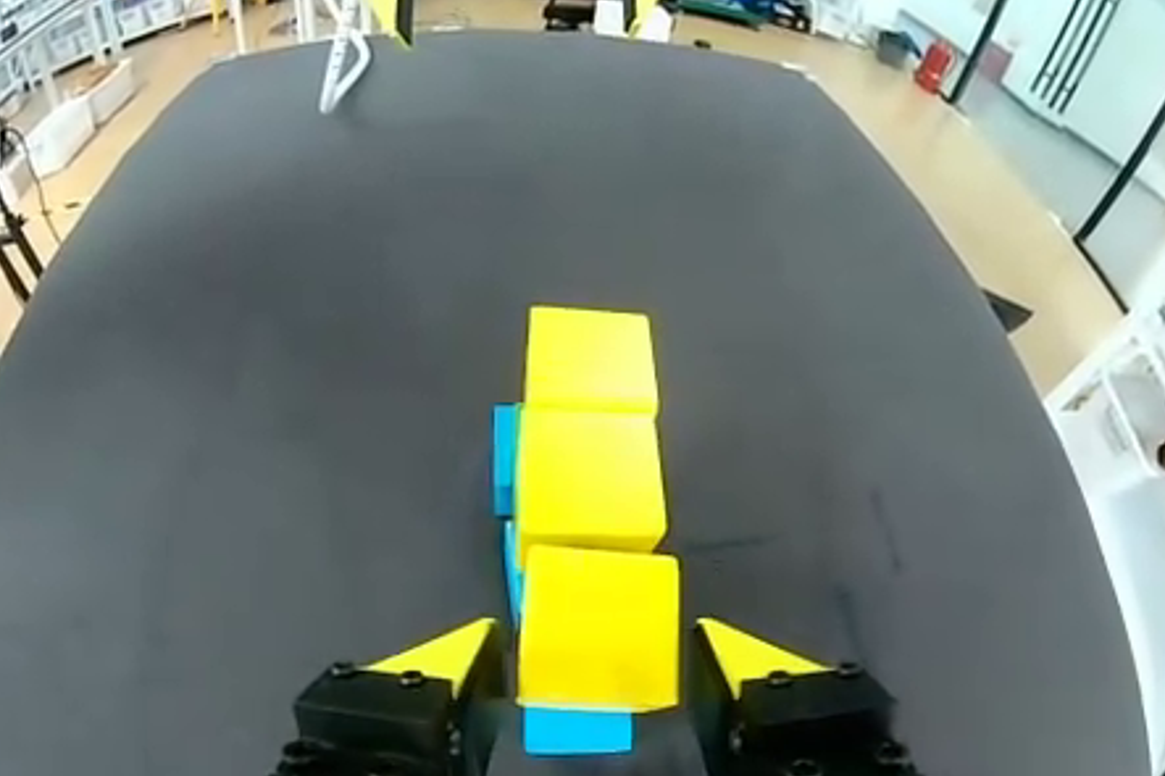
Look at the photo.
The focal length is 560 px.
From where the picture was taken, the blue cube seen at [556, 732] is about 5.4 in away.
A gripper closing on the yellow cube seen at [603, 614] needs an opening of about 1.2 in.
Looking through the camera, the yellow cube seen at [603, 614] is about 4.2 in away.
